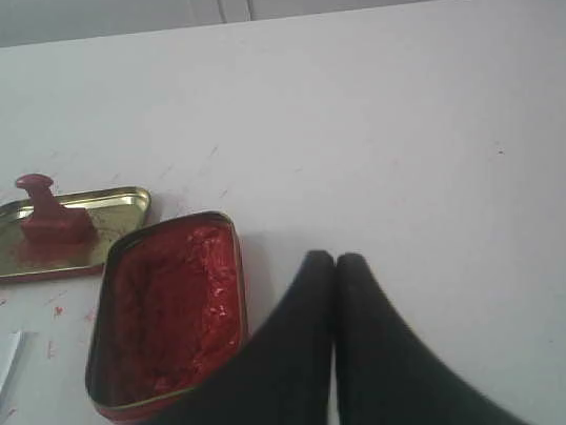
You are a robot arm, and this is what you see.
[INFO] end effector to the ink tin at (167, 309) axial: 16.7 cm
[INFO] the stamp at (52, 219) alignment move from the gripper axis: Left: 21.3 cm, down: 11.8 cm
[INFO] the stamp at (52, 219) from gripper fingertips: 35.3 cm
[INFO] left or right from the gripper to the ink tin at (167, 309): Left
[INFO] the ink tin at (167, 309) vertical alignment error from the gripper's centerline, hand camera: Down: 13.4 cm
